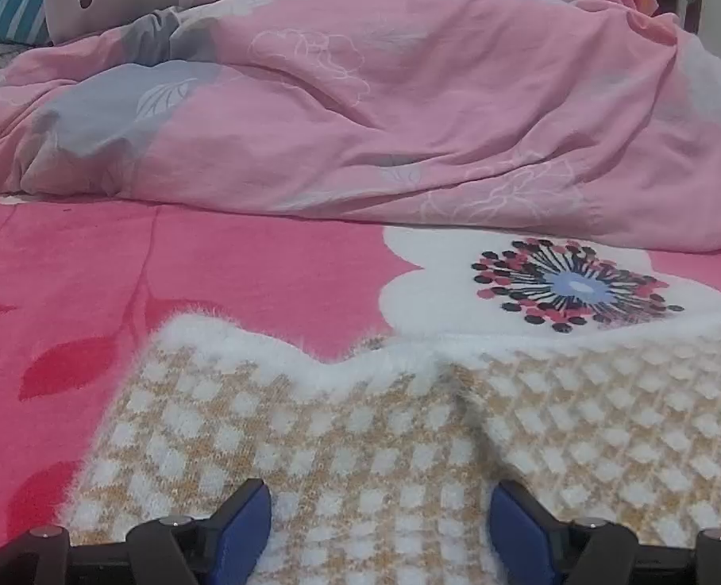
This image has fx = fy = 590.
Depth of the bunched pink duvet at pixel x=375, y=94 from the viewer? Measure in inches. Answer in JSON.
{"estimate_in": 19.1}

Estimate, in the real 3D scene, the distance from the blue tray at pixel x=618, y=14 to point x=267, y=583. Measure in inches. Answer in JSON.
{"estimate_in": null}

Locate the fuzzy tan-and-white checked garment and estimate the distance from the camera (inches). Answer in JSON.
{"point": [693, 435], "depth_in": 6.0}

